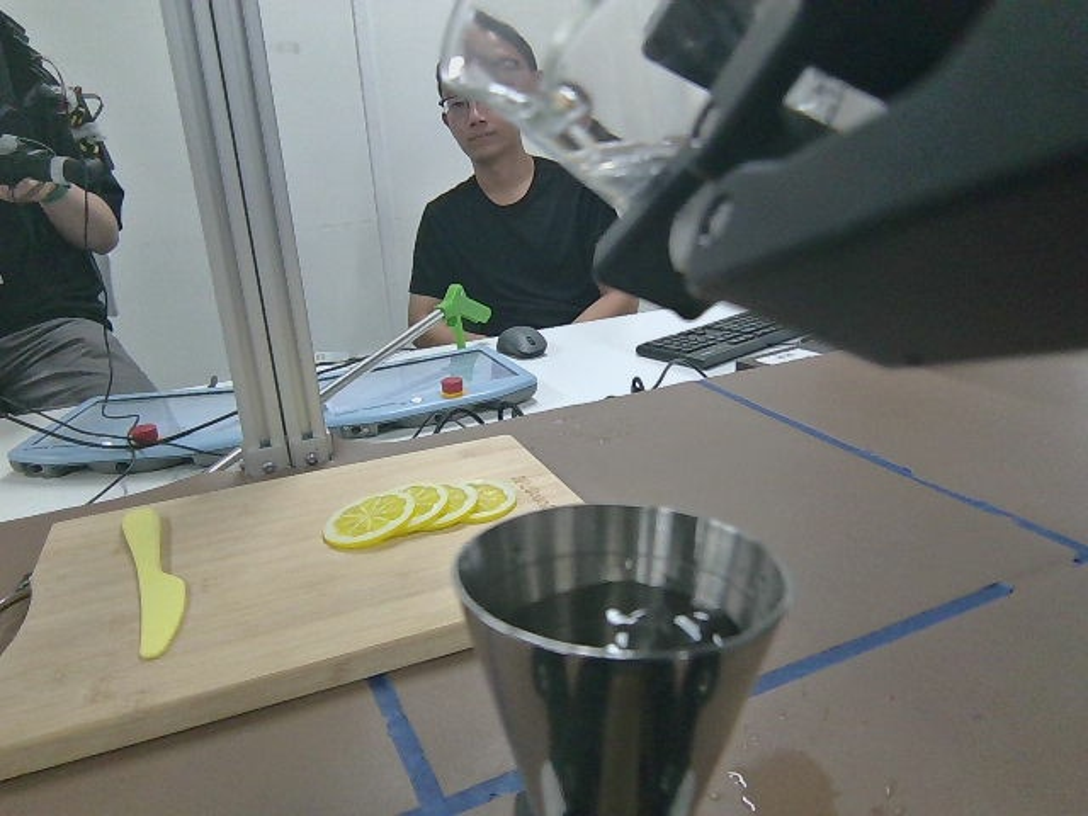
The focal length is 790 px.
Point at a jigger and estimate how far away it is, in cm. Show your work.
Pixel: (616, 723)
Edges: (481, 660), (762, 660)
Apparent size = 762 − 481 = 281 px
Real size ≈ 3.7 cm
Distance from the camera = focal length × real size ÷ apparent size = 790 × 3.7 ÷ 281 = 10.4 cm
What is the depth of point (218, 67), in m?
0.528
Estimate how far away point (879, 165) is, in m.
0.060
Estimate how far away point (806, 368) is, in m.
0.824
